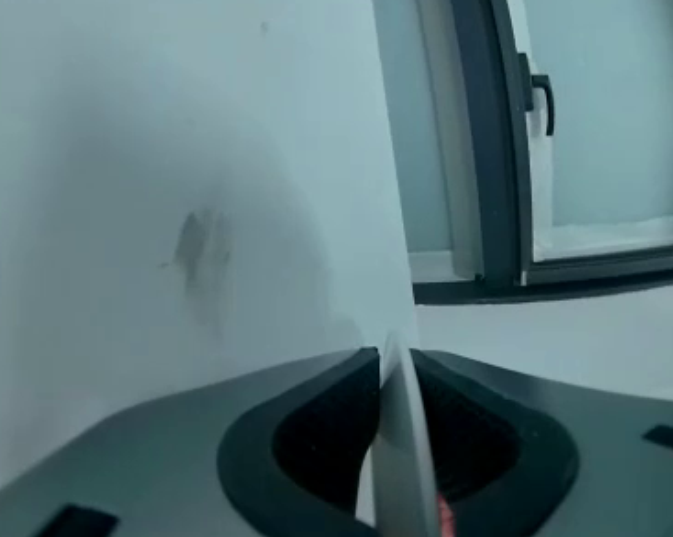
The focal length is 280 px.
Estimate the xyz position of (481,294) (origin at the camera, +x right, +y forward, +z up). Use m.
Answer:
(0.309, 0.555, -0.065)

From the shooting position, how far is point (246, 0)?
8.2cm

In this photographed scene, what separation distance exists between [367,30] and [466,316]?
52.2cm

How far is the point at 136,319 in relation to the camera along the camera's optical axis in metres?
0.067

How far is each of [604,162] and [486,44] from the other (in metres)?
0.347

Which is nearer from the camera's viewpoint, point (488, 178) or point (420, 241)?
point (488, 178)

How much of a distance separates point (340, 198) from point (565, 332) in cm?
48.8

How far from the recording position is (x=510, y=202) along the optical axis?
1.505 ft

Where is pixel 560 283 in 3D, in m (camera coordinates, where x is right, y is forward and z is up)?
(0.457, 0.469, -0.051)

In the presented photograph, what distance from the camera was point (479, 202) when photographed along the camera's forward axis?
0.488 m

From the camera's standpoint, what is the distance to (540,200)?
1.558 feet

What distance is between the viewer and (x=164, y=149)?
6.9cm

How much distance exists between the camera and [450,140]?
1.665 feet

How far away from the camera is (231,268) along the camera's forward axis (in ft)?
0.315

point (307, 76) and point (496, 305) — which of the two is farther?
point (496, 305)

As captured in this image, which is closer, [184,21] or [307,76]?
[184,21]

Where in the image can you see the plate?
(406, 512)

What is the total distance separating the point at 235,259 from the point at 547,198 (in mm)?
620
